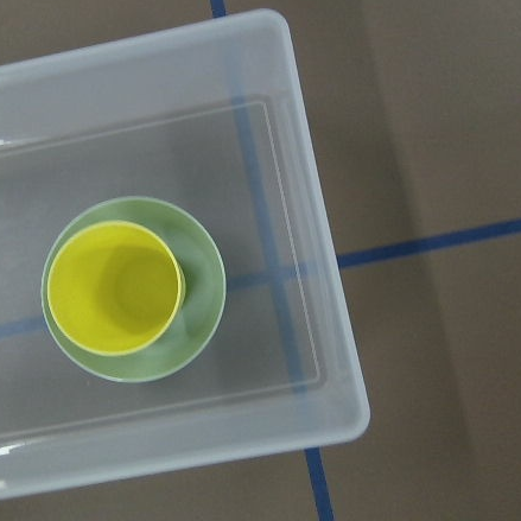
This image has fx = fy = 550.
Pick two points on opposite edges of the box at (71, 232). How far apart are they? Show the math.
True span ≈ 23.3 cm
Edge pixels: (42, 58), (112, 478)
Span in pixels = √((112 - 42)² + (478 - 58)²) = 426 px
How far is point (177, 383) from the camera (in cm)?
38.6
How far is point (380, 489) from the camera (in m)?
0.367
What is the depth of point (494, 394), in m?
0.368
